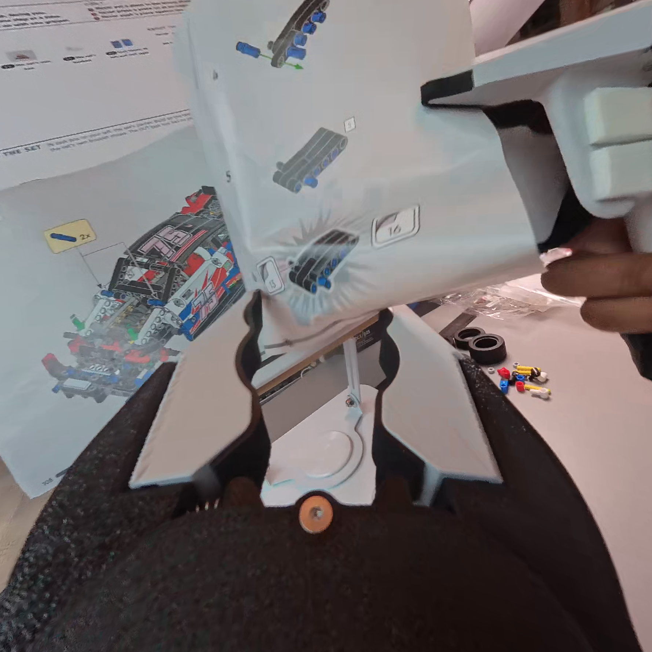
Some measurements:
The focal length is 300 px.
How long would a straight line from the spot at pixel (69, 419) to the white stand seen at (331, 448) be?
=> Around 23.9 cm.
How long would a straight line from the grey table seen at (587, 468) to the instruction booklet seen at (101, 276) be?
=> Around 39.8 cm.
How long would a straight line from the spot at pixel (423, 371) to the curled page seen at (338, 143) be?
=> Around 8.9 cm.
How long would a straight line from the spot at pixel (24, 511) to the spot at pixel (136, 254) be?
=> Around 247.6 cm.
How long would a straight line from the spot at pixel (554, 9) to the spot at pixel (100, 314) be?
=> Around 579.7 cm.
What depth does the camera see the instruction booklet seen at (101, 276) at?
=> It's about 21.2 cm away.
